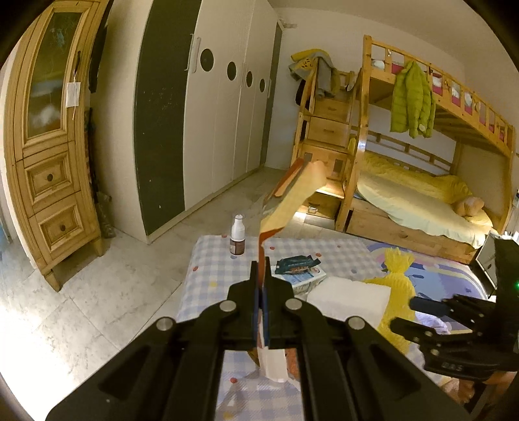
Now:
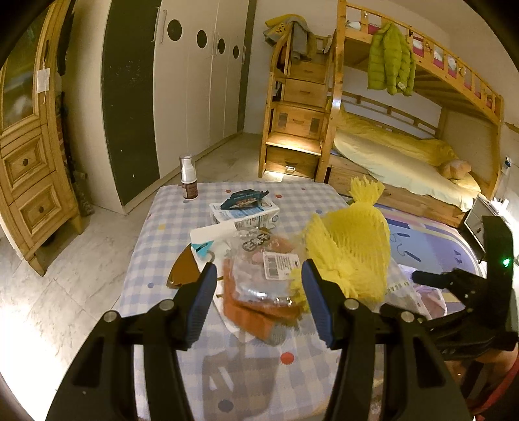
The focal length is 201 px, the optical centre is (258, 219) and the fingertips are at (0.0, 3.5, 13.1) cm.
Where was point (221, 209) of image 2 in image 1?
[275, 274]
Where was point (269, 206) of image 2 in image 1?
[317, 272]
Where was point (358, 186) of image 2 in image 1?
[392, 258]
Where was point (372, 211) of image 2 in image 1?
[403, 280]
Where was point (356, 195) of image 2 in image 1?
[391, 266]
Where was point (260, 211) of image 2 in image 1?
[311, 277]
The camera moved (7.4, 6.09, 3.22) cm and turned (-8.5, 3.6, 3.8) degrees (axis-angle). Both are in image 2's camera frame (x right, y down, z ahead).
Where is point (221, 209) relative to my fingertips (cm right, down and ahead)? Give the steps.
Same point in image 1: (275, 274)
Lens distortion: small
Without the rotation = (275, 274) rotated by (8.5, -3.6, -3.8) degrees = (265, 242)
Parallax in x = 265 - 221 = 44 px
Pixels from centre = 265 - 258 = 7 px
Depth = (focal length × move right - pixels from centre × move ahead) / parallax = (201 × 7.4 - 7 × 3.22) / 44 = (1487.4 - 22.54) / 44 = 1464.86 / 44 = 33.3 cm
Right of the camera ≈ -6.4 cm
Down from the camera ≈ -1.6 cm
Offset = (right, down, depth) - fingertips = (-6.4, -1.6, 33.3) - (0.0, 3.5, 13.1) = (-6.4, -5.1, 20.2) cm
Between the fingers? no
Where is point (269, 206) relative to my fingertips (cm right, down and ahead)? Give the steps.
Same point in image 1: (317, 272)
Lens distortion: too large to triangulate
Depth by eye ≈ 34.2 cm
Right of the camera = (x - centre x) × depth / focal length = (269 - 258) × 34.2 / 201 = 1.9 cm
Down from the camera = (y - centre y) × depth / focal length = (206 - 219) × 34.2 / 201 = -2.2 cm
Offset = (right, down, depth) - fingertips = (1.9, -2.2, 34.2) - (0.0, 3.5, 13.1) = (1.9, -5.7, 21.1) cm
Between the fingers? no
